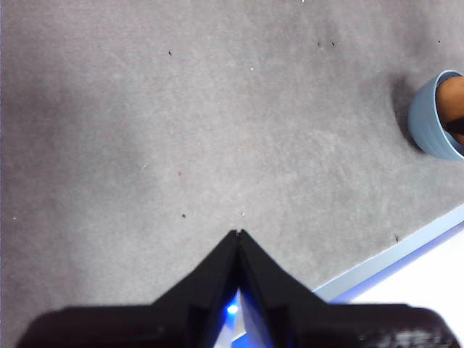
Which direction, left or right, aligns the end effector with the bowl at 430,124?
right
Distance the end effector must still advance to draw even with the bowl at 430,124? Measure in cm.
The bowl at 430,124: 29cm.
